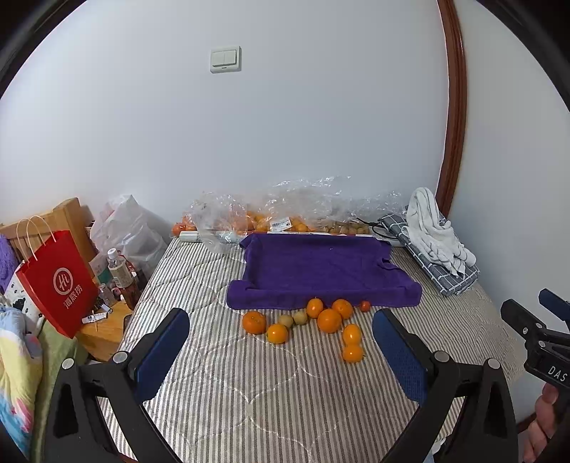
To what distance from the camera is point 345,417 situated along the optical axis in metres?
0.227

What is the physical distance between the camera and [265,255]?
531 millimetres

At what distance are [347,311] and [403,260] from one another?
292mm

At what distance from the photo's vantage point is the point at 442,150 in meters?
0.606

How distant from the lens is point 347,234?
604 millimetres

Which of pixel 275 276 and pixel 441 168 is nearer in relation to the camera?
pixel 275 276

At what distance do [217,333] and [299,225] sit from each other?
374 millimetres

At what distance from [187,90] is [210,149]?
0.677 ft

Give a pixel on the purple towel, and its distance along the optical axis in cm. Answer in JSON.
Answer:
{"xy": [321, 271], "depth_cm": 49.2}

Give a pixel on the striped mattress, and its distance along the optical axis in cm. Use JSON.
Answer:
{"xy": [285, 399], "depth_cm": 25.5}

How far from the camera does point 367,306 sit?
390 mm

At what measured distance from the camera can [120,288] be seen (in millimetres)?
504

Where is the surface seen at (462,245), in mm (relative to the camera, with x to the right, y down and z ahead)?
(559, -4, 506)

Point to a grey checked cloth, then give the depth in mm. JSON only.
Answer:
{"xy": [449, 274], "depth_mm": 453}

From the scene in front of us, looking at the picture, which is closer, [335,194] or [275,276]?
[275,276]

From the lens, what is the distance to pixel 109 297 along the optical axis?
548 mm

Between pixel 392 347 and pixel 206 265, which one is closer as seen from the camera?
pixel 392 347

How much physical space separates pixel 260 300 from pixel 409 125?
2.338 ft

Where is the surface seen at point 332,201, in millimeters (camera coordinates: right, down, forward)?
(150, -136, 629)

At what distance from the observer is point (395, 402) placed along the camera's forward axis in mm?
235
